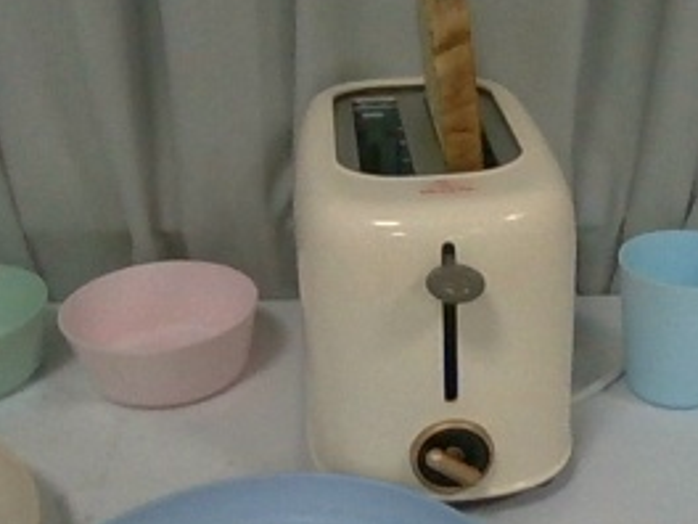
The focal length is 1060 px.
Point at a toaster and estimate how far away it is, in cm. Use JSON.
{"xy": [434, 271], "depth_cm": 44.3}
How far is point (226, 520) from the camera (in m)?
0.494
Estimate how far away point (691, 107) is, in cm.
62.7
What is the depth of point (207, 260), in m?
0.690
